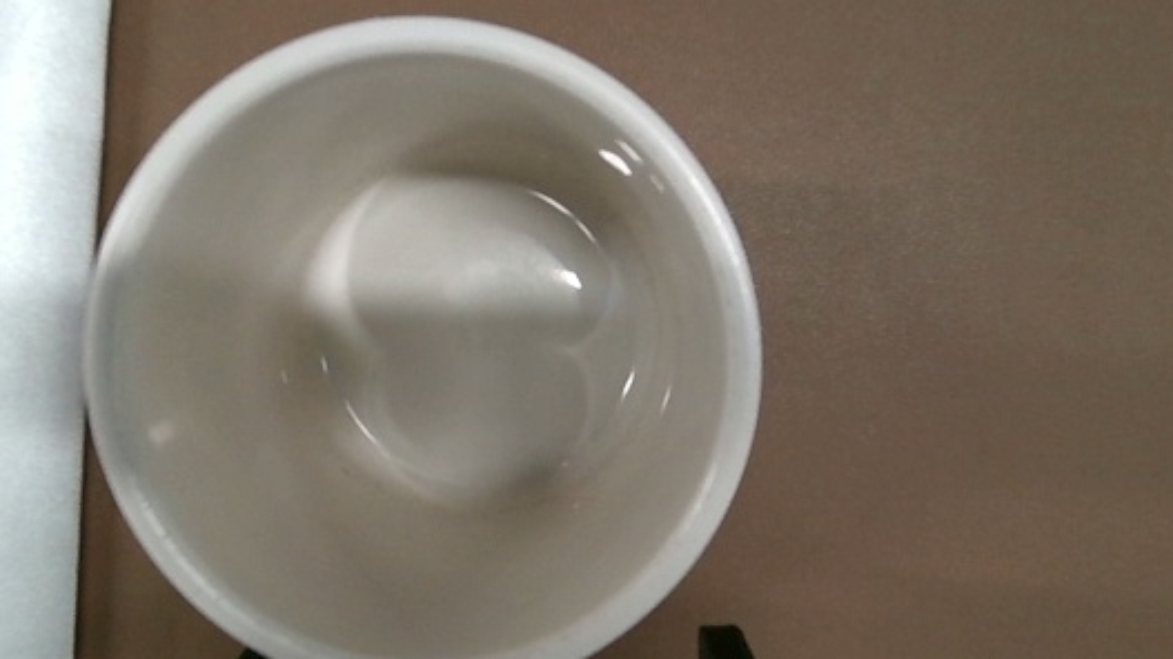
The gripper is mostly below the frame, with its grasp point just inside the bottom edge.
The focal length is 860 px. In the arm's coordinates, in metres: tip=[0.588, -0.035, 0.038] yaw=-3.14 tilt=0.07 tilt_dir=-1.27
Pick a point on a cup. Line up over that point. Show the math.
Cup: pixel (421, 348)
Spot straight below the gripper: (500, 655)
Gap right in the picture: about -0.021 m
Gap up in the picture: about 0.056 m
Picture right, in the arm's axes = (cos(yaw), sin(yaw)) = (cos(-3.14), sin(-3.14)) = (-1.000, -0.002)
Picture up, in the arm's axes = (-sin(yaw), cos(yaw)) = (0.002, -1.000)
Move = gap right * picture right + gap up * picture up = -0.021 * (-1.000, -0.002) + 0.056 * (0.002, -1.000) = (0.021, -0.056) m
Goal = tip + move = (0.588, -0.035) + (0.021, -0.056) = (0.609, -0.091) m
Length of the move = sqrt(0.021^2 + (-0.056)^2) = 0.060 m
Lined up already (within 0.02 m)? 0.060 >= 0.02, so no
